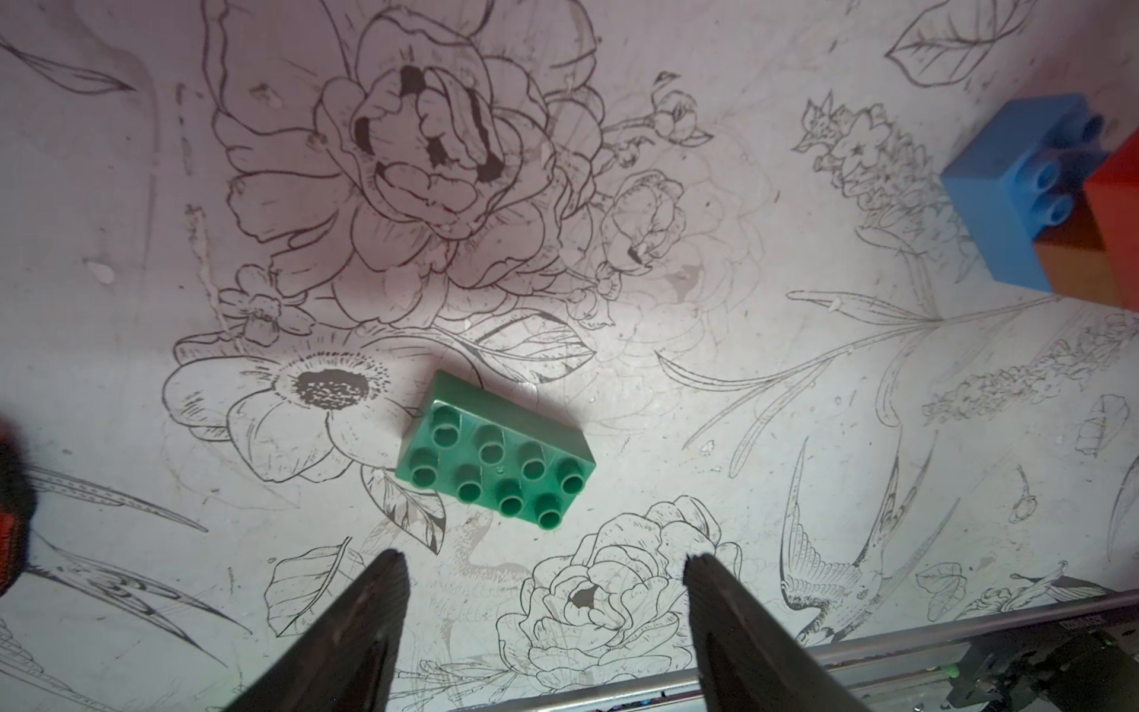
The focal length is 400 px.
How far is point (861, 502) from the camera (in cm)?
21.5
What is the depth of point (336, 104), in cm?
10.8
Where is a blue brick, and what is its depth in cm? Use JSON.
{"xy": [1018, 174], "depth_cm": 13.4}
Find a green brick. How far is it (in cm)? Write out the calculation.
Position in the image: (484, 451)
Opposite edges: (413, 421), (577, 493)
Apparent size = √((577 - 413)² + (493 - 421)²) = 179 px
Real size ≈ 6.2 cm
Distance = focal length · real size / apparent size = 400 · 6.2 / 179 = 13.9 cm
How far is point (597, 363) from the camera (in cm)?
15.3
